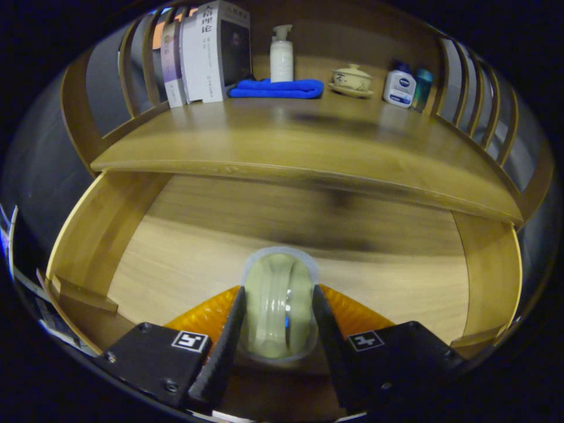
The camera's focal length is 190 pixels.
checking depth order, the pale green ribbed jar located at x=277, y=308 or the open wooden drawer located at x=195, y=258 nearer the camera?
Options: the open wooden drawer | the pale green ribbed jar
the pale green ribbed jar
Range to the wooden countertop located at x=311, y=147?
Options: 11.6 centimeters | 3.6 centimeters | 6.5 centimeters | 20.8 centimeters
11.6 centimeters
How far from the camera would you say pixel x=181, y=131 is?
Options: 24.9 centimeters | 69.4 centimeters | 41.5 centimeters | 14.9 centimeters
14.9 centimeters
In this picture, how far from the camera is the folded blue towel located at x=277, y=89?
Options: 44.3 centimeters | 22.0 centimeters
22.0 centimeters
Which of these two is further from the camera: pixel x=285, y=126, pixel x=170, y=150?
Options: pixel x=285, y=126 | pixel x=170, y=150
pixel x=285, y=126
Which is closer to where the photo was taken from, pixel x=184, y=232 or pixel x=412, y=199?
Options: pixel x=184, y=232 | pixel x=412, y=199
pixel x=412, y=199
